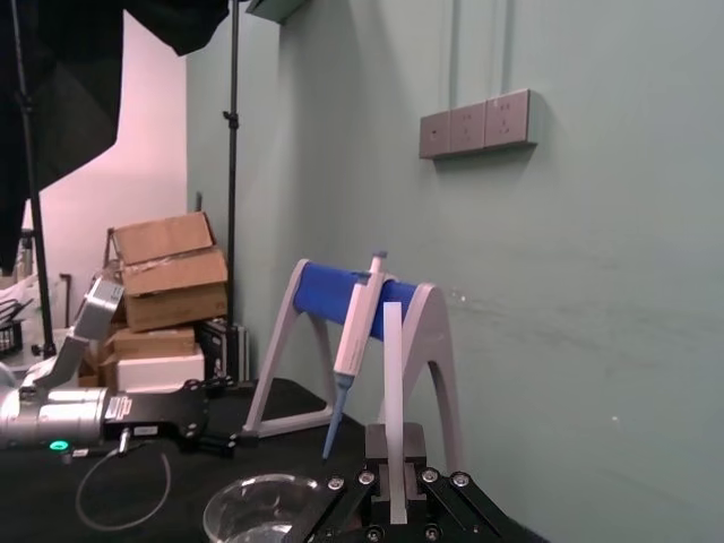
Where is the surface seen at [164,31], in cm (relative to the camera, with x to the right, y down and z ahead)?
(-52.8, -64.8, 115.3)

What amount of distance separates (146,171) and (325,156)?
1.587m

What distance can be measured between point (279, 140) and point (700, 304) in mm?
1328

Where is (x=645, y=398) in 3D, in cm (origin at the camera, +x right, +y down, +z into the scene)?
(40.1, 17.3, 63.4)

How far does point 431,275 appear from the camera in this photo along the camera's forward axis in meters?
0.974

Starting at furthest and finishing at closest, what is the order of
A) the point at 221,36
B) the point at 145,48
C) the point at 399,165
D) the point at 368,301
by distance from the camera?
1. the point at 145,48
2. the point at 221,36
3. the point at 399,165
4. the point at 368,301

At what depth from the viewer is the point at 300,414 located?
0.780 m

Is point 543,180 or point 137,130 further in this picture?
point 137,130

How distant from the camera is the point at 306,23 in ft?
4.544

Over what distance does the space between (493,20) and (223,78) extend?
5.163 ft

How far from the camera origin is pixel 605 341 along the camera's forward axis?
67.7 cm

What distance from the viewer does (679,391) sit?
1.968 feet

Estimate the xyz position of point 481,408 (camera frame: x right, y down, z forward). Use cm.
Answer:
(22.6, 25.7, 87.6)

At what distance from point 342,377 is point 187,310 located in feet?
5.022

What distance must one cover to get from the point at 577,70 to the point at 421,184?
1.251ft

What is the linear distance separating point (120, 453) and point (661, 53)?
0.815 metres

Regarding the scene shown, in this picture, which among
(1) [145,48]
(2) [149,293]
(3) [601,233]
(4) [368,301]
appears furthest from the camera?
(1) [145,48]

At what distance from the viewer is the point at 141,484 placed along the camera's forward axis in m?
0.543

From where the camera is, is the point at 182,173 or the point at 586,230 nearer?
the point at 586,230

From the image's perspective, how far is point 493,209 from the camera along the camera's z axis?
83.6 centimetres

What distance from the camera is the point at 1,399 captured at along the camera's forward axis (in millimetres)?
407

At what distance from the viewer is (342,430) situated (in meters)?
0.715

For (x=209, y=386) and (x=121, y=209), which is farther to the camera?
(x=121, y=209)
